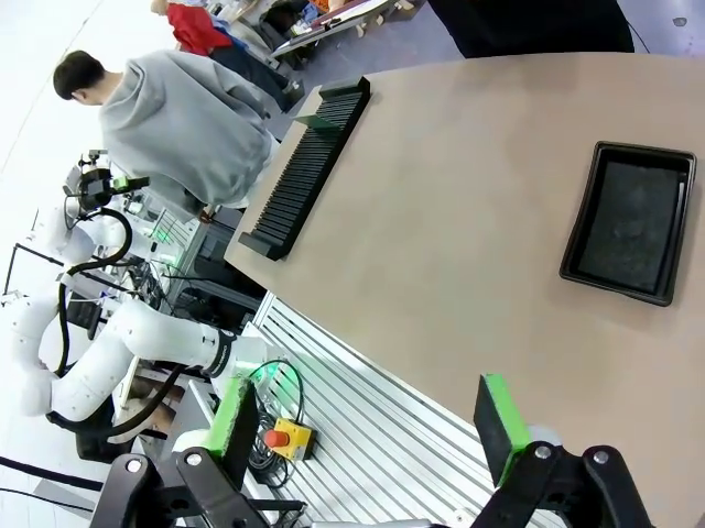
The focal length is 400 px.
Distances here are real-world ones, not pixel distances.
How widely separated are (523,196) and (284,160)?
2.360 ft

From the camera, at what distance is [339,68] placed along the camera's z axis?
3125mm

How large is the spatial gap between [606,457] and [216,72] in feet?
4.703

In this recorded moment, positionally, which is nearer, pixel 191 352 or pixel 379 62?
pixel 191 352

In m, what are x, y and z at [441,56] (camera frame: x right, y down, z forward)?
(0.556, -1.368, 2.225)

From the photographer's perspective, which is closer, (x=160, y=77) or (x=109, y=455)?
(x=160, y=77)

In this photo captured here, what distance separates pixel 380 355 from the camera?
58.6cm

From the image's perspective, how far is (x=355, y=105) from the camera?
2.876 feet

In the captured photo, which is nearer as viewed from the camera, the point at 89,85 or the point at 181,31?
the point at 89,85

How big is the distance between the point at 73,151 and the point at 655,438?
4.877 m

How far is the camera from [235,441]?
0.359 feet

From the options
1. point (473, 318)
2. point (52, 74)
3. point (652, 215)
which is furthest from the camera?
point (52, 74)

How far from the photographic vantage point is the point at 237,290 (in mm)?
2218

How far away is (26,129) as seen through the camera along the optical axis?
10.103 ft

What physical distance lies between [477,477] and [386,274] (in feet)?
1.199

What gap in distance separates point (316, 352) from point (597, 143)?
0.730 metres

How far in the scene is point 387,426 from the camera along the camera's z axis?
71.1 centimetres

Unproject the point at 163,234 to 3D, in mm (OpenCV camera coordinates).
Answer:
(-1215, -236, 2333)

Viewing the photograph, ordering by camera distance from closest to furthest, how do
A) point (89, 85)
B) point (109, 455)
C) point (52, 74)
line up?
point (89, 85), point (109, 455), point (52, 74)

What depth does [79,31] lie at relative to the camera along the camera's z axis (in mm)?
3105

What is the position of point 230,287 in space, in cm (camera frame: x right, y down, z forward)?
(-71.2, 9.3, 222.4)

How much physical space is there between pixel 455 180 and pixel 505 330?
263 millimetres

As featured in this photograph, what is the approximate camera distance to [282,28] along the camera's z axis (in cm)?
320.1
